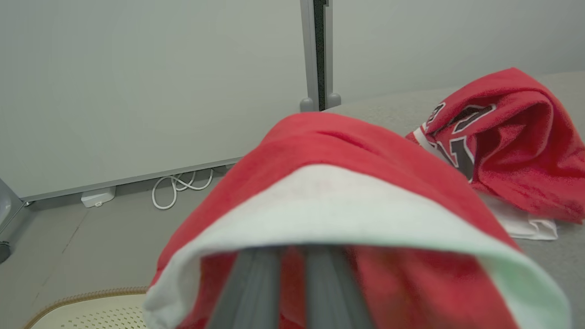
Input: Where along the depth axis is the surface at <264, 60>, counting from the camera, in centimetres? A rough figure will do. Tell me briefly.
Output: It's 69 centimetres away.
Input: For this image, is the surface at <67, 25> less than 30 centimetres away from the camera?
Output: no
Input: Can you tell how far the surface at <521, 125> is from the camera, in centimetres? A rough figure will do. Tell me briefly.
Output: The camera is 22 centimetres from the surface at <521, 125>.
Input: dist the surface at <212, 11> to the surface at <33, 232>, in centimetres? A rough figure will do. Tell me briefly.
Output: About 87 centimetres.
Input: Where along the depth axis is the surface at <33, 232>, counting from the camera, in centimetres? A rough figure will do. Tell me briefly.
Output: Approximately 82 centimetres.
Input: What is the direct line distance between the surface at <391, 119> and the surface at <521, 125>, in centimetres? A rough figure will do. Tell me briefly.
Output: It's about 20 centimetres.
